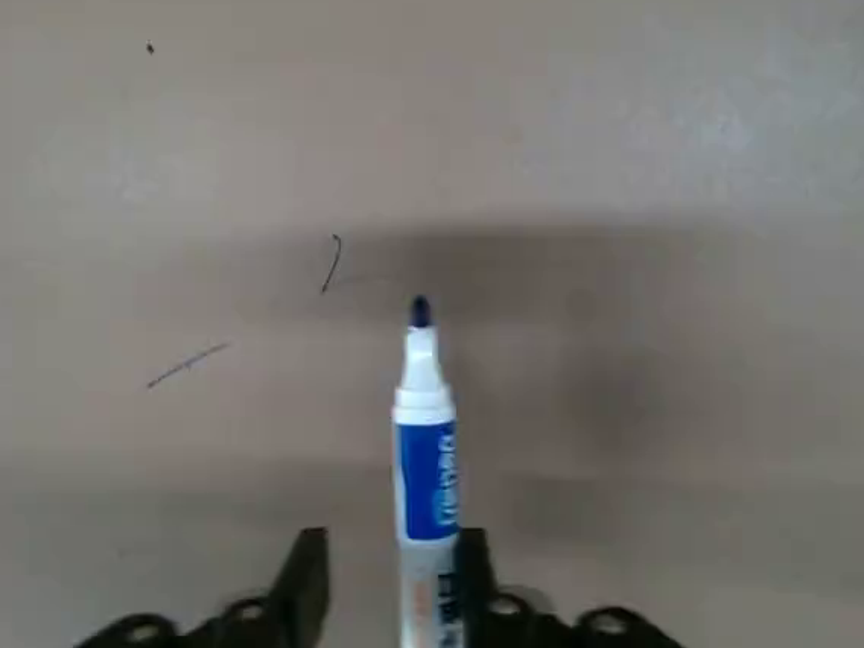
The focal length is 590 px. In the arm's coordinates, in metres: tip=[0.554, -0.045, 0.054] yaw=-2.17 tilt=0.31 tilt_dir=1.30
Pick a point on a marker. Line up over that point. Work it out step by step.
Marker: at (426, 466)
Where the gripper would land: (446, 474)
Error right in the image ≈ 0.013 m, after correcting for the viewing angle (in raw pixels, the point is left of the landing spot)
Error up in the image ≈ 0.033 m
Image right, in the arm's axes = (cos(yaw), sin(yaw)) = (cos(-2.17), sin(-2.17)) = (-0.564, -0.826)
Image up, in the arm's axes = (-sin(yaw), cos(yaw)) = (0.826, -0.564)
Move = error right × image right + error up × image up = 0.013 × (-0.564, -0.826) + 0.033 × (0.826, -0.564) = (0.020, -0.029) m
New position = tip + move = (0.554, -0.045) + (0.020, -0.029) = (0.574, -0.074) m
Length of the move = √(0.020² + (-0.029)²) = 0.035 m
Lined up to begin with (within 0.02 m)? 0.035 ≥ 0.02, so no
